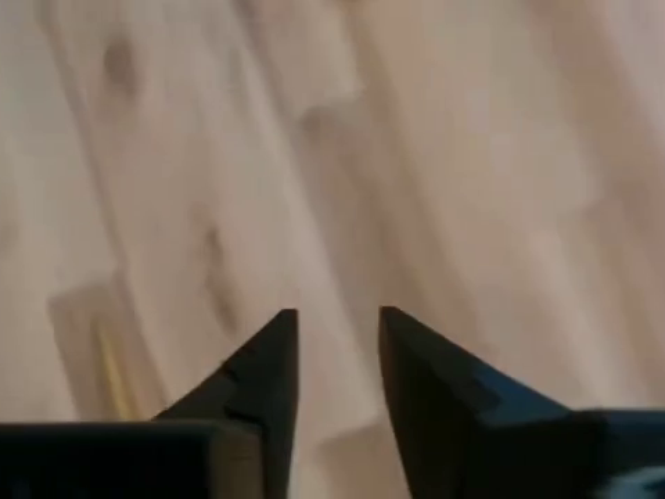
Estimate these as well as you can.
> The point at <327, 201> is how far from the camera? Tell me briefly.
Roughly 20.9 cm from the viewpoint.
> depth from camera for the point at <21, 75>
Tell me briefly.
It's roughly 21.6 cm from the lens.
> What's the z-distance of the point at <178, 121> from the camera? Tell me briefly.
Roughly 21.4 cm.
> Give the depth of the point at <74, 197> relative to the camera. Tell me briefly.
I'd say 20.8 cm.
